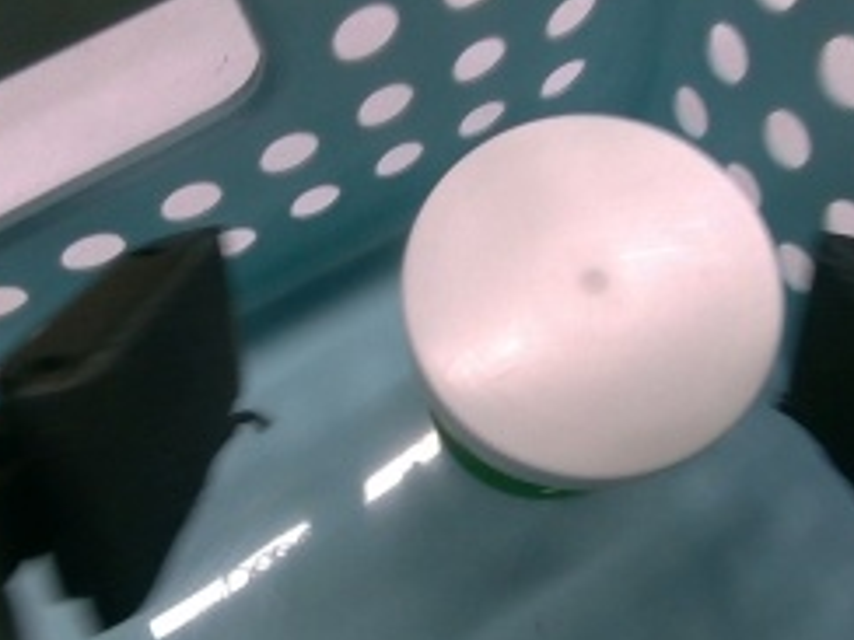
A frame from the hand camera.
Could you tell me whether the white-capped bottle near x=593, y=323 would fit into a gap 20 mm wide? No.
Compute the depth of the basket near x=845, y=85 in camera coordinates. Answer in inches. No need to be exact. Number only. 4
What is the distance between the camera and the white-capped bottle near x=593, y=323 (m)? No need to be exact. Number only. 0.08
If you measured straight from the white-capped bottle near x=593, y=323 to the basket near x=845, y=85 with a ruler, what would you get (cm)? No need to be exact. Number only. 4
